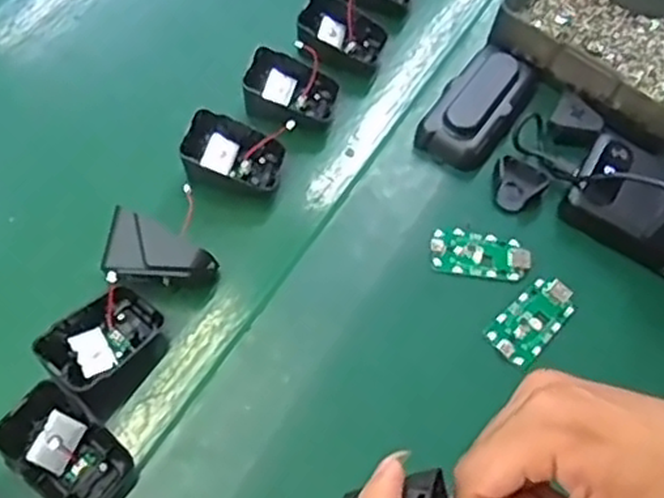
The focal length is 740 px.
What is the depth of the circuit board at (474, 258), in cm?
48.6
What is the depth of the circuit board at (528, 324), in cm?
46.6
